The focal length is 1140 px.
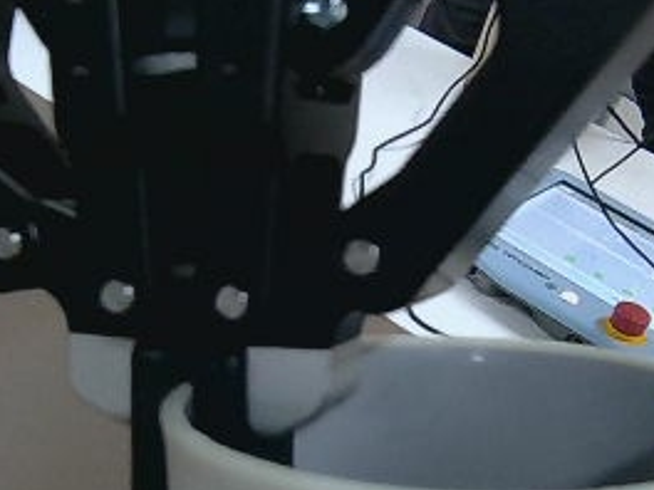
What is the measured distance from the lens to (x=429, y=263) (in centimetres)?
15.4

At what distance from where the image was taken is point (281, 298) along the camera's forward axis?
16.4 cm

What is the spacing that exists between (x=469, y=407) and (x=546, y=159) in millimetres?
52

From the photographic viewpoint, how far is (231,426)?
16.7 cm

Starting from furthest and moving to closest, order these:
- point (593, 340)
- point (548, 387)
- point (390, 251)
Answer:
1. point (593, 340)
2. point (548, 387)
3. point (390, 251)

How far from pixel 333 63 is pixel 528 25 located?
28 mm

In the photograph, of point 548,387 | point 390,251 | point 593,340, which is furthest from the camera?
point 593,340

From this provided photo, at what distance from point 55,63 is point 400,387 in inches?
2.84

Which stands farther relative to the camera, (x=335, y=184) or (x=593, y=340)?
(x=593, y=340)

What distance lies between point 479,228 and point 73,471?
394 millimetres

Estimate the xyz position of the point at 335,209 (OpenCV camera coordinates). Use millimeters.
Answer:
(1, -5, 159)

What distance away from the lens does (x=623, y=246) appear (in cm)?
99.8

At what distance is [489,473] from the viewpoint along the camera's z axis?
0.612 feet

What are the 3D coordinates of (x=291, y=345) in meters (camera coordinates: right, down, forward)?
(-0.005, 0.015, 0.166)

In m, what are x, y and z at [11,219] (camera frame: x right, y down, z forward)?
(-0.047, -0.004, 0.172)

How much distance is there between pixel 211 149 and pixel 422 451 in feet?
0.204

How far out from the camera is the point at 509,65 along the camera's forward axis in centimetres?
14.5

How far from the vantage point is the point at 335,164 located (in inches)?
6.39

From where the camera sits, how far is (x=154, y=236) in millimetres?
167

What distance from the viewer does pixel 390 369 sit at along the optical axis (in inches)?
7.19

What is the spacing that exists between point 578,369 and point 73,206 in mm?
82

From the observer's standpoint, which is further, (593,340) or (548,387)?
(593,340)
